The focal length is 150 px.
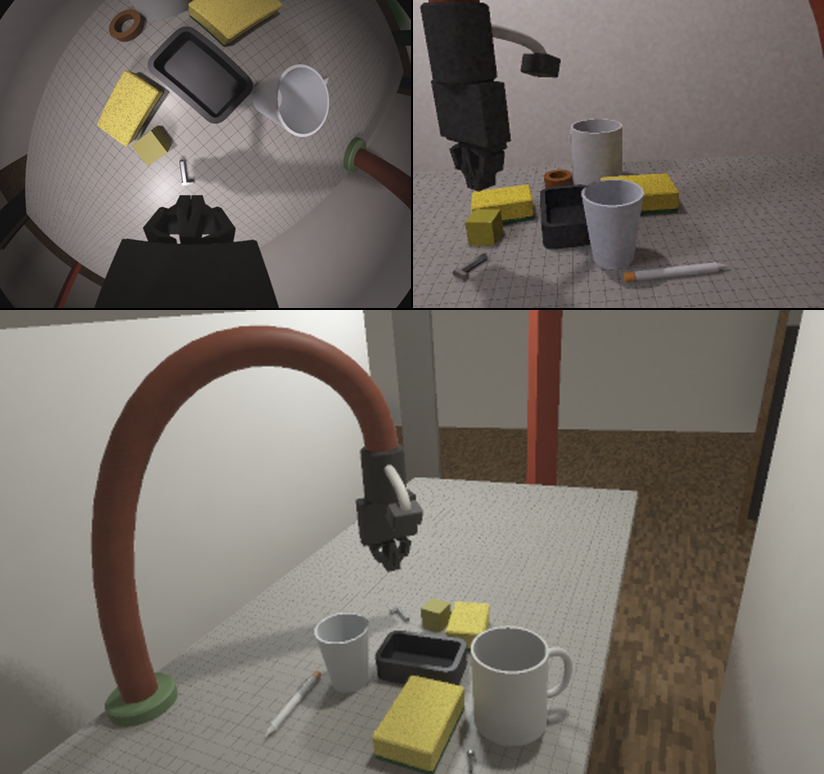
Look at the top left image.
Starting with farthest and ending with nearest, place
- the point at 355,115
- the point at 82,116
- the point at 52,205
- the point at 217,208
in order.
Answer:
the point at 52,205 > the point at 355,115 > the point at 82,116 > the point at 217,208

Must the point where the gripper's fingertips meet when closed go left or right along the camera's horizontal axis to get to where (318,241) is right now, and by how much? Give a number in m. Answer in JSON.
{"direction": "right", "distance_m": 0.345}

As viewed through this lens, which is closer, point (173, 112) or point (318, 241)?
point (173, 112)

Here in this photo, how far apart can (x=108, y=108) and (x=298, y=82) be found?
0.792 feet

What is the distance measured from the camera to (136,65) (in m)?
0.178

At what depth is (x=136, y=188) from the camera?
24.9 cm

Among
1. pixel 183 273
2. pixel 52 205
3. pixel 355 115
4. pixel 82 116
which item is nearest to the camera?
pixel 183 273

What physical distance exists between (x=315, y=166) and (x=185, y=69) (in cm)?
29.7

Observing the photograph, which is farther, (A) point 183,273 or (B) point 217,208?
(B) point 217,208

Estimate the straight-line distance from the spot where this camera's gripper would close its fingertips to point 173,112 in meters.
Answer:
0.133

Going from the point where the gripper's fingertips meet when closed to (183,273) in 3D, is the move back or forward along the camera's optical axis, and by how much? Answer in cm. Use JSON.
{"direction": "back", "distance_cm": 7.7}

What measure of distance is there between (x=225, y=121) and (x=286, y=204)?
0.729 ft

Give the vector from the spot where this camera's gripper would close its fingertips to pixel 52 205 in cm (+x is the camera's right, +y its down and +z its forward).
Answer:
(-43.3, 10.3, 12.8)

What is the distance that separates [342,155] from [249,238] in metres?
0.295

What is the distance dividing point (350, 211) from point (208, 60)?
0.531m

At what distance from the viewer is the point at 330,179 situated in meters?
0.272

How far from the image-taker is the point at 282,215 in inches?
11.65

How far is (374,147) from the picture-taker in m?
0.307

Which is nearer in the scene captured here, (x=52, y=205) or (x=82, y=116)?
(x=82, y=116)

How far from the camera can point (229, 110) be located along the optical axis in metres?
0.178

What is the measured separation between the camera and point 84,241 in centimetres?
31.5

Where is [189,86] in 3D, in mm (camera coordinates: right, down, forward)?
(-22, -92, 193)

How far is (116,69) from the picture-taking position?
17.7 cm

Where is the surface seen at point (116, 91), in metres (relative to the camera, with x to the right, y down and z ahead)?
(-0.112, -0.079, 0.158)

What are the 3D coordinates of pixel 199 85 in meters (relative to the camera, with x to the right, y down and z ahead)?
(-0.007, -0.093, 0.194)

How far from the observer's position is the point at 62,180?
0.778ft

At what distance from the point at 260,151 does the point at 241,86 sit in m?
0.108
